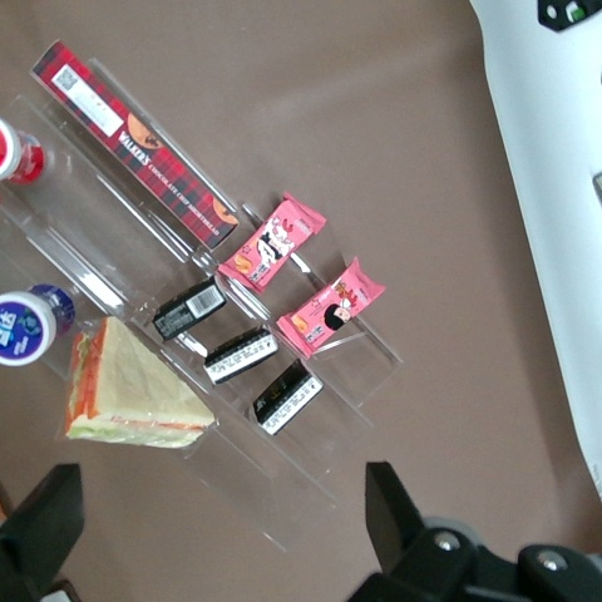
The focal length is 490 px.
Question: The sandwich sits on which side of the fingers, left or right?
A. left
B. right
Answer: A. left

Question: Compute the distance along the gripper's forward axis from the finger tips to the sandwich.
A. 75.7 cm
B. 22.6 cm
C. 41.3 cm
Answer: B. 22.6 cm

